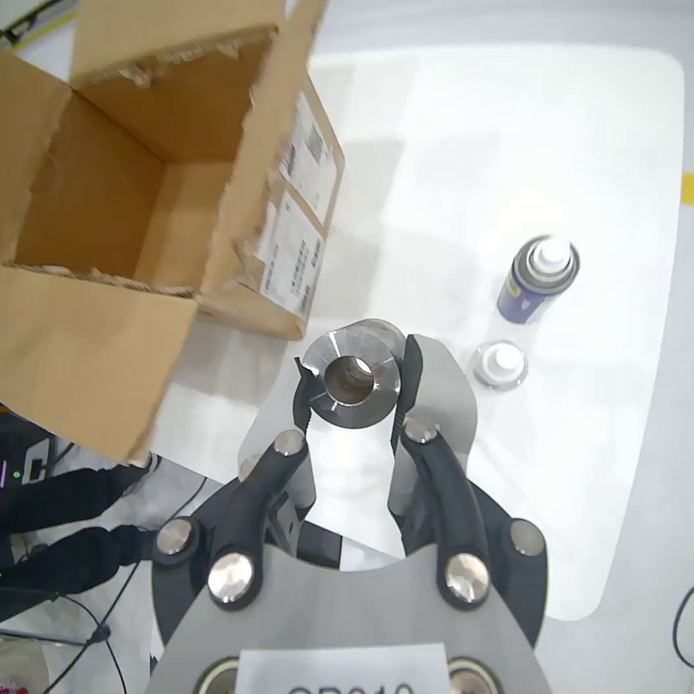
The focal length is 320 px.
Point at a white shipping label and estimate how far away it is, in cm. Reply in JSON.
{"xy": [296, 246], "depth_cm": 32.0}
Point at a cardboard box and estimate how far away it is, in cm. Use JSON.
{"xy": [121, 198], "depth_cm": 43.1}
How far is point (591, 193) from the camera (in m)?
0.310
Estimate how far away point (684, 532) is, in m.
0.641
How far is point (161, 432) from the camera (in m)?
0.412
